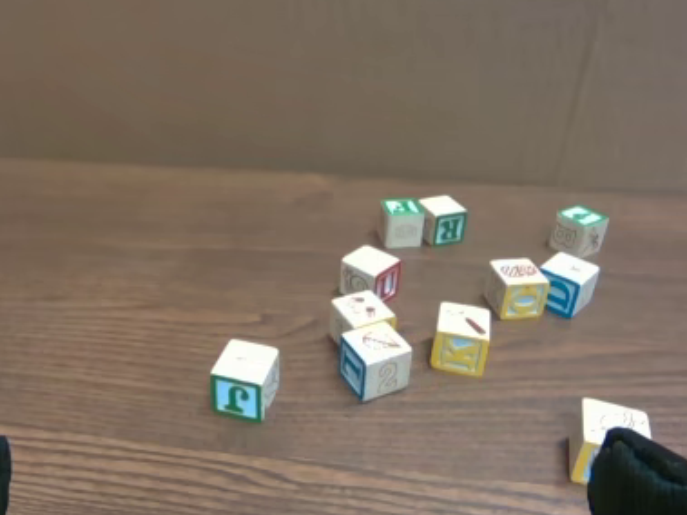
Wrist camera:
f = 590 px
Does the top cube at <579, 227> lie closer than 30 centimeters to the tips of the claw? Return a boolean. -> false
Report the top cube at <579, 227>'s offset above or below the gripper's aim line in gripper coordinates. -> 11.1 centimeters down
